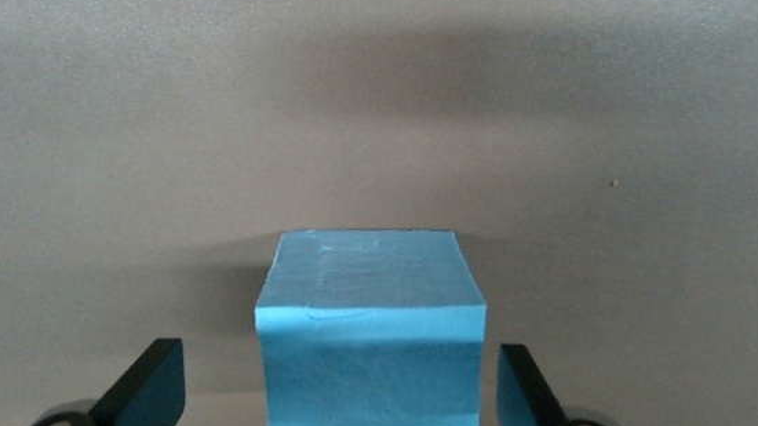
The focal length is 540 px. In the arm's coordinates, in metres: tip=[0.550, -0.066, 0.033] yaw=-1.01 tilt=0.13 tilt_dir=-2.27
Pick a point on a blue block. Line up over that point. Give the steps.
Blue block: at (368, 317)
Where the gripper would land: (341, 374)
Offset right in the picture ≈ 0.008 m
Offset up in the picture ≈ 0.034 m
Picture right, in the arm's axes = (cos(yaw), sin(yaw)) = (cos(-1.01), sin(-1.01)) = (0.532, -0.847)
Picture up, in the arm's axes = (-sin(yaw), cos(yaw)) = (0.847, 0.532)
Move = offset right * picture right + offset up * picture up = 0.008 * (0.532, -0.847) + 0.034 * (0.847, 0.532) = (0.033, 0.011) m
Goal = tip + move = (0.550, -0.066) + (0.033, 0.011) = (0.583, -0.055) m
Distance to move = sqrt(0.033^2 + 0.011^2) = 0.035 m
Already lined up (within 0.02 m)? 0.035 >= 0.02, so no
